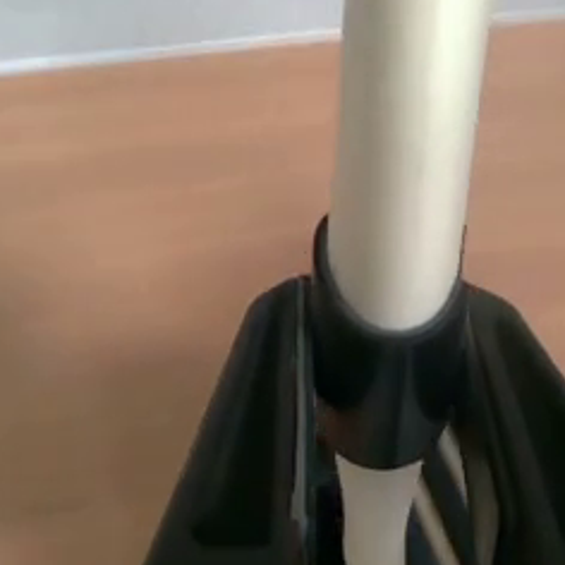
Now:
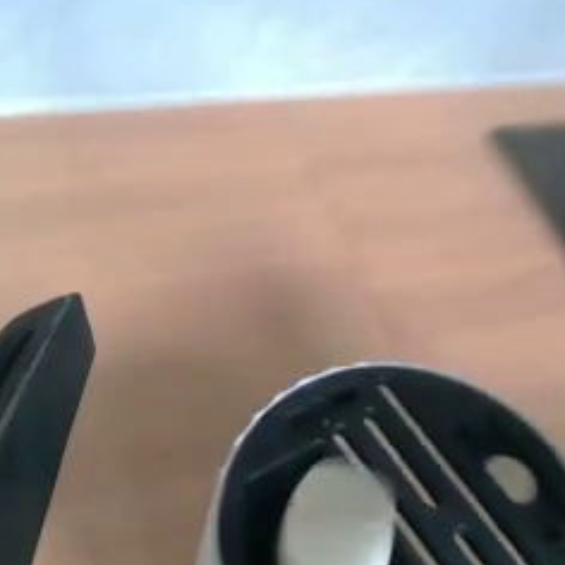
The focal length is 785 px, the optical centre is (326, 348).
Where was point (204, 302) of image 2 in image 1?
[247, 276]
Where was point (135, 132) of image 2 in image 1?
[174, 86]
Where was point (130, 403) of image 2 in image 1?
[160, 394]
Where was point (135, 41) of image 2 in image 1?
out of view
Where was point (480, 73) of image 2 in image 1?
out of view
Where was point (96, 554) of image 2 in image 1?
out of view
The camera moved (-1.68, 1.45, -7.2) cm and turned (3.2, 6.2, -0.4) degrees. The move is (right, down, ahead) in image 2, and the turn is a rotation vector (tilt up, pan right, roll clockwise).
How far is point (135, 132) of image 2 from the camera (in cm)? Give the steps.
Match in image 1: (174, 86)
Lens distortion: small
With the camera's turn undone = (174, 86) rotated by (-3.2, -6.2, 0.4) degrees = (89, 126)
Parallax in x = 89 - 135 = -46 px
Pixels from centre = 89 - 326 = -237 px
Depth = (focal length · move right - pixels from centre · move ahead) / parallax = (785 · (-1.68) - (-237) · (-7.2)) / (-46) = (-1318.8 - 1706.4) / (-46) = -3025.2 / (-46) = 65.8 cm
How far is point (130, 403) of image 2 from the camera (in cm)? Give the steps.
Match in image 1: (160, 394)
Lens distortion: small
With the camera's turn undone = (160, 394) rotated by (-3.2, -6.2, 0.4) degrees = (67, 439)
Parallax in x = 67 - 130 = -63 px
Pixels from centre = 67 - 326 = -259 px
Depth = (focal length · move right - pixels from centre · move ahead) / parallax = (785 · (-1.68) - (-259) · (-7.2)) / (-63) = (-1318.8 - 1864.8) / (-63) = -3183.6 / (-63) = 50.5 cm
